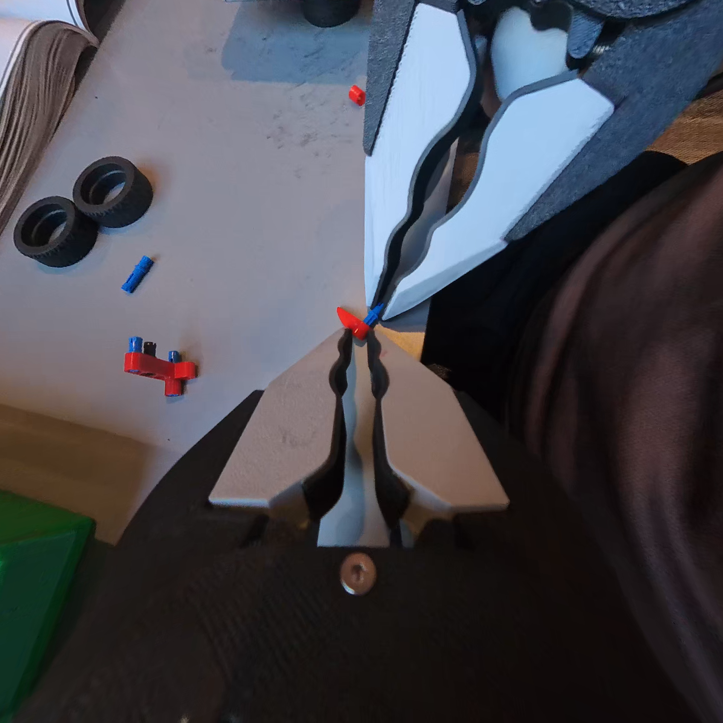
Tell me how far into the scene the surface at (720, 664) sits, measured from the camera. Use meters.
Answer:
Maybe 0.096m.
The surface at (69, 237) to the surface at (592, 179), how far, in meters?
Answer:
I get 0.259m.
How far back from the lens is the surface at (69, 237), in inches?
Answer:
Somewhere near 7.1in.
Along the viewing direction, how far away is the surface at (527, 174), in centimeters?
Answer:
Maybe 9.6cm.
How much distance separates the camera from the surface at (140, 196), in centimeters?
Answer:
The depth is 18.7cm.
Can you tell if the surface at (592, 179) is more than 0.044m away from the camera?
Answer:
Yes
